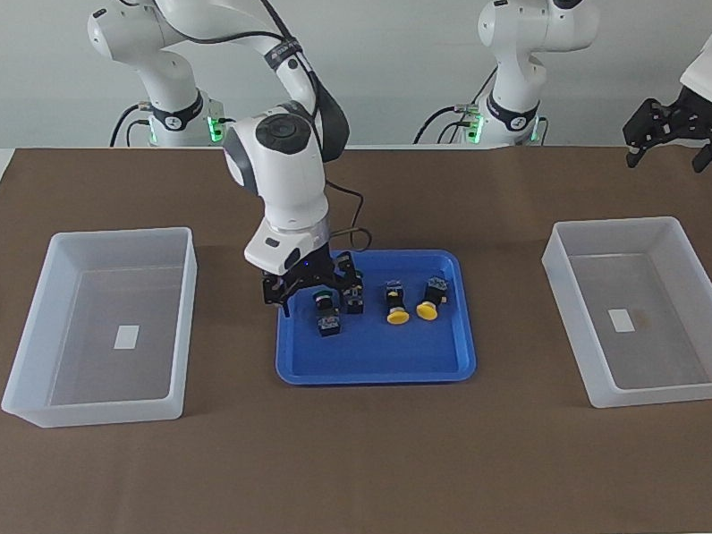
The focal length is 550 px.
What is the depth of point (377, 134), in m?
2.055
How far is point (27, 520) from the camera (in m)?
0.786
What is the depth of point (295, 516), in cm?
79.7
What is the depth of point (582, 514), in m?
0.806
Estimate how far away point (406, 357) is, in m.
0.946
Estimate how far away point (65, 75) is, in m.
1.780
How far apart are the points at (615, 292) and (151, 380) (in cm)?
84.5
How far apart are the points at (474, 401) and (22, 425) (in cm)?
71.8
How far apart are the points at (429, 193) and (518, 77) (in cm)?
33.6
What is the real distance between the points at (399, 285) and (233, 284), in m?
0.309
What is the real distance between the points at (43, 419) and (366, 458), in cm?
50.9
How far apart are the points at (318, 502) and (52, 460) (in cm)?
41.1
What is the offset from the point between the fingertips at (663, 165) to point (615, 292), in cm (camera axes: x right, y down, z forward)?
6.4, 19.3, 26.9
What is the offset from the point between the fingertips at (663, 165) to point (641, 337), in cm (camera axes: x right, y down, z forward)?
8.9, 27.2, 22.4
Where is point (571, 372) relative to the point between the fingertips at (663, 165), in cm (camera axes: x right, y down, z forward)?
-5.5, 32.4, 17.9
